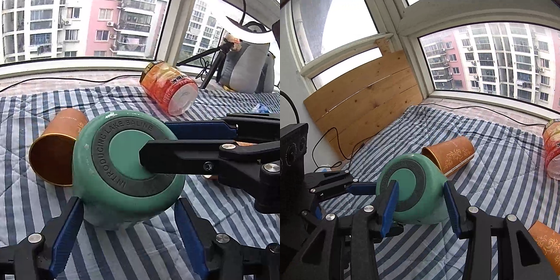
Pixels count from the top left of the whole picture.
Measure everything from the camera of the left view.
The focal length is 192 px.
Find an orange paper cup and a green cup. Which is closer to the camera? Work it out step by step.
Orange paper cup: pixel (57, 151), depth ≈ 21.8 cm
Green cup: pixel (122, 185), depth ≈ 10.1 cm
Compare the depths: 10.1 < 21.8
Closer to the camera: green cup
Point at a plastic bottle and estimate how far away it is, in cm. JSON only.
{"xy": [169, 85], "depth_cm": 33.0}
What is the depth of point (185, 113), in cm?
39.6
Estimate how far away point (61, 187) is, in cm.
21.9
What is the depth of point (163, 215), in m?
0.217
